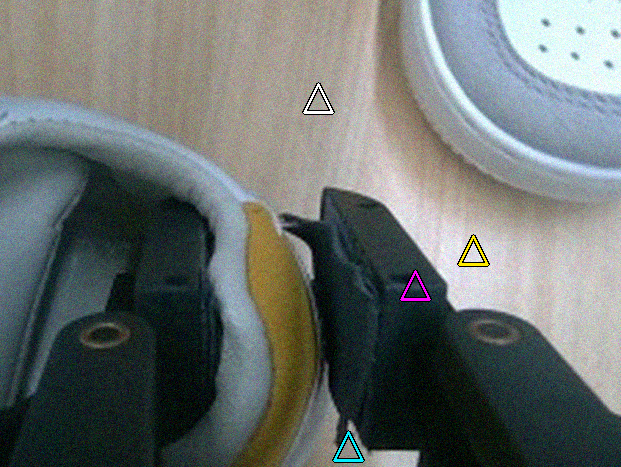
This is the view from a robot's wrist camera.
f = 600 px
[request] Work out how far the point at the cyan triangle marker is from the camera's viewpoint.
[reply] Roughly 14.2 centimeters.
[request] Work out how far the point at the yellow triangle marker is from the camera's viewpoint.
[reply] It's roughly 15.4 centimeters from the lens.
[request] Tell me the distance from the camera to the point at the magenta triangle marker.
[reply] 8.2 centimeters or so.
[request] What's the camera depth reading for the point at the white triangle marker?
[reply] 15.8 centimeters.
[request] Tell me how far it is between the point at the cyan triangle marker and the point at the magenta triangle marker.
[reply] roughly 7.4 centimeters
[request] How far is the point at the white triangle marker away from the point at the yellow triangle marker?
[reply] Best guess: 5.4 centimeters.
